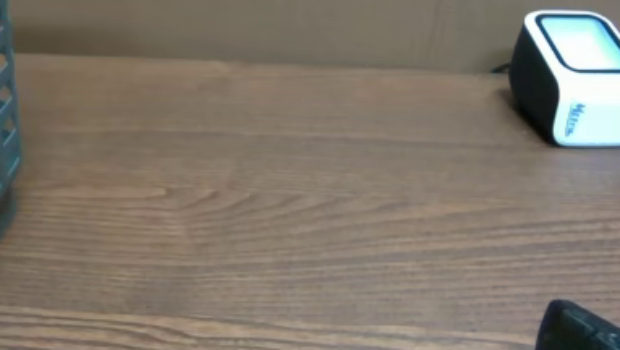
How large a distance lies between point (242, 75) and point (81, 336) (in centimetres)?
35.7

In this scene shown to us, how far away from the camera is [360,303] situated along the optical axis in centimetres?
32.4

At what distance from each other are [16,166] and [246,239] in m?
0.16

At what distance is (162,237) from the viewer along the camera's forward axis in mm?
353

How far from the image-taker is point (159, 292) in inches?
12.31

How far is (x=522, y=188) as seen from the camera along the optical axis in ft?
1.45

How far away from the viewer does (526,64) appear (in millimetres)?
523

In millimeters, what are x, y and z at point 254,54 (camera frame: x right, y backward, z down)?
(-66, -609, -142)

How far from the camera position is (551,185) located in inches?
17.64

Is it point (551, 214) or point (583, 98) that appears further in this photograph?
point (583, 98)

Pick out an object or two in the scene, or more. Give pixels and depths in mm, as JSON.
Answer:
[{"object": "scanner", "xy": [581, 80], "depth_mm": 473}]

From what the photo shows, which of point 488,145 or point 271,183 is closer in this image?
point 271,183

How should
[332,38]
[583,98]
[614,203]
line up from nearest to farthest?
[614,203] → [583,98] → [332,38]

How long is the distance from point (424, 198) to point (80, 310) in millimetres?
258

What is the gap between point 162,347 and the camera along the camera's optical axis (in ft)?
0.93

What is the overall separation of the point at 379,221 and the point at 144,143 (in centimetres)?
21.0

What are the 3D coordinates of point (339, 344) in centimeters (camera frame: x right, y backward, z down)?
(1.5, -29.9, 9.3)

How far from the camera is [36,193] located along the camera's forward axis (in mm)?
376
